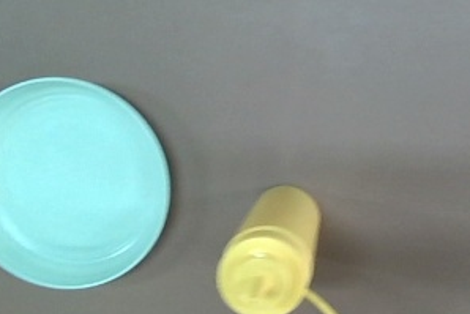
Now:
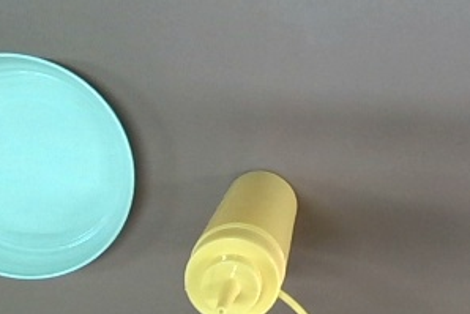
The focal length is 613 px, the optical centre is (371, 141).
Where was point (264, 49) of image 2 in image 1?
[289, 72]
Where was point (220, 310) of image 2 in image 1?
[250, 304]
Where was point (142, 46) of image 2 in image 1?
[177, 70]
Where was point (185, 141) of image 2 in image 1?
[215, 158]
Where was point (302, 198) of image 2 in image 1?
[324, 210]
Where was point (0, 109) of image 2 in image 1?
[47, 130]
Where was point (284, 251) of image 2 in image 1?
[311, 253]
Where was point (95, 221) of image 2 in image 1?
[131, 234]
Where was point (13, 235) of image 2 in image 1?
[54, 248]
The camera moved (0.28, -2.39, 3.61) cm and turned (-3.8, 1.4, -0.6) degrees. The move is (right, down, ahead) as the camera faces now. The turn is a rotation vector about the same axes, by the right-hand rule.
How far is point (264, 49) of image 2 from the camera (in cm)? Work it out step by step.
In image 1: (289, 72)
Lens distortion: small
With the camera's turn undone = (289, 72) rotated by (3.8, -1.4, 0.6) degrees = (274, 29)
Shift in y = 29 - 49 = -20 px
Pixels from centre = 29 - 141 = -112 px
Depth = (focal length · move down - pixels from centre · move ahead) / shift = (613 · (-2.39) - (-112) · 3.61) / (-20) = (-1465.07 - (-404.32)) / (-20) = -1060.75 / (-20) = 53.0 cm
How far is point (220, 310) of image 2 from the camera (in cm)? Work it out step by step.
In image 1: (250, 304)
Lens distortion: small
With the camera's turn undone = (250, 304) rotated by (3.8, -1.4, 0.6) degrees = (235, 261)
Shift in y = 261 - 310 = -49 px
Pixels from centre = 261 - 141 = 120 px
Depth = (focal length · move down - pixels from centre · move ahead) / shift = (613 · (-2.39) - 120 · 3.61) / (-49) = (-1465.07 - 433.2) / (-49) = -1898.27 / (-49) = 38.7 cm
